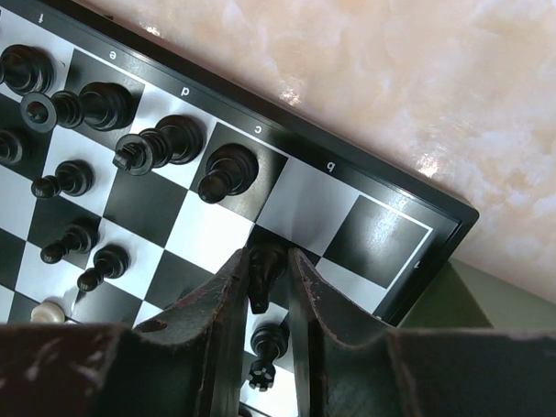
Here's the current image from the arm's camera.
What is the distance between the camera and the surface at 50,185? Answer in cm. Number only. Answer: 13.7
Camera distance of the surface at 532,73? Answer in cm. Number only. Answer: 13.6
So how far is the surface at 50,185 from the surface at 532,73? Answer in cm. Number only. Answer: 19.0
